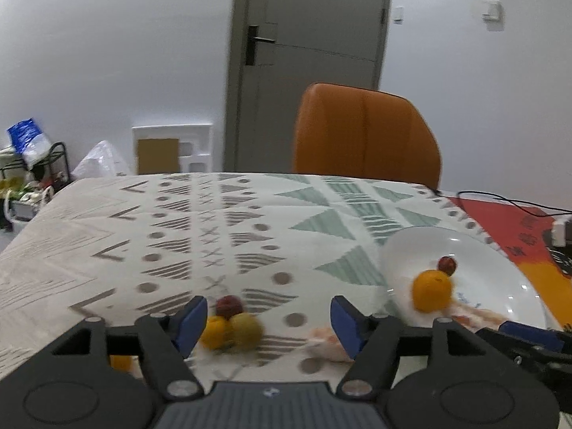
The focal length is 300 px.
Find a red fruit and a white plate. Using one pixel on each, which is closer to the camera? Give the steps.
Red fruit: pixel (229, 306), depth ≈ 23.3 cm
White plate: pixel (486, 280), depth ≈ 29.0 cm
Compare the depths: 23.3 < 29.0
Closer to the camera: red fruit
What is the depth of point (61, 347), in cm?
6.9
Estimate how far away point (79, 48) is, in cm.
118.4
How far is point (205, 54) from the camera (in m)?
1.375
